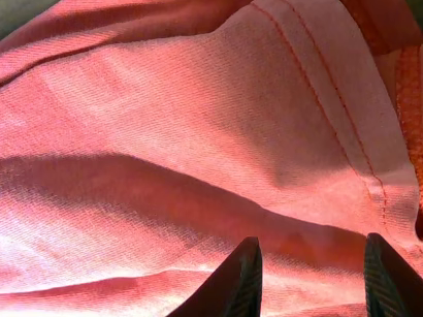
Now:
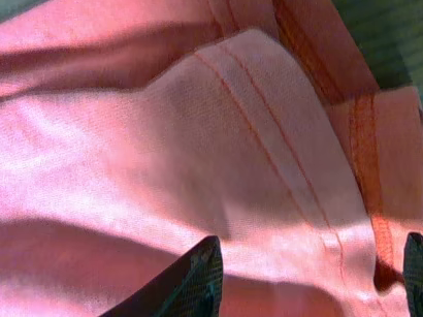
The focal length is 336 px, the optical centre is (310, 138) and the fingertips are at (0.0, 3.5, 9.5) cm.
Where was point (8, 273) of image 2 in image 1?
[94, 201]
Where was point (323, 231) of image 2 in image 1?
[367, 178]
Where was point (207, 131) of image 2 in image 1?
[261, 71]
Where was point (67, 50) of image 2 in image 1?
[139, 6]
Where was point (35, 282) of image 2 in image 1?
[116, 210]
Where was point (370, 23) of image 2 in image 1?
out of view
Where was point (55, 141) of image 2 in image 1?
[130, 85]
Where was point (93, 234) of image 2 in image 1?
[161, 172]
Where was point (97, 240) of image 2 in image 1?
[164, 177]
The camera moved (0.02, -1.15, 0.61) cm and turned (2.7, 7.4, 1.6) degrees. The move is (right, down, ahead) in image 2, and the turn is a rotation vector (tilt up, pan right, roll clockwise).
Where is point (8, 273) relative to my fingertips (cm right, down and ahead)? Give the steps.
Match in image 1: (94, 201)
Lens distortion: small
With the camera's turn undone = (94, 201) rotated by (-2.7, -7.4, -1.6) degrees = (26, 232)
Parallax in y = 232 − 273 = -41 px
Pixels from centre = 232 − 138 = 94 px
Depth = (focal length × move down − pixels from centre × move ahead) / parallax = (336 × (-1.15) − 94 × 0.61) / (-41) = (-386.4 − 57.34) / (-41) = -443.74 / (-41) = 10.8 cm
Right of the camera = (x − centre x) × depth / focal length = (8 − 310) × 10.8 / 336 = -9.7 cm
Down from the camera = (y − centre y) × depth / focal length = (273 − 138) × 10.8 / 336 = 4.3 cm
Offset = (right, down, depth) − fingertips = (-9.7, 4.3, 10.8) − (0.0, 3.5, 9.5) = (-9.7, 0.8, 1.3) cm
Is that point where the fingertips would close? no
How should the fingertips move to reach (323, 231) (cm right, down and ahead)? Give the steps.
Match in image 1: (367, 178)
Lens distortion: small
With the camera's turn undone = (367, 178) rotated by (-2.7, -7.4, -1.6) degrees = (325, 193)
Parallax in y = 193 − 231 = -38 px
Pixels from centre = 193 − 138 = 55 px
Depth = (focal length × move down − pixels from centre × move ahead) / parallax = (336 × (-1.15) − 55 × 0.61) / (-38) = (-386.4 − 33.55) / (-38) = -419.95 / (-38) = 11.1 cm
Right of the camera = (x − centre x) × depth / focal length = (323 − 310) × 11.1 / 336 = 0.4 cm
Down from the camera = (y − centre y) × depth / focal length = (231 − 138) × 11.1 / 336 = 3.1 cm
Offset = (right, down, depth) − fingertips = (0.4, 3.1, 11.1) − (0.0, 3.5, 9.5) = (0.4, -0.4, 1.6) cm
Is that point where the fingertips would close? no
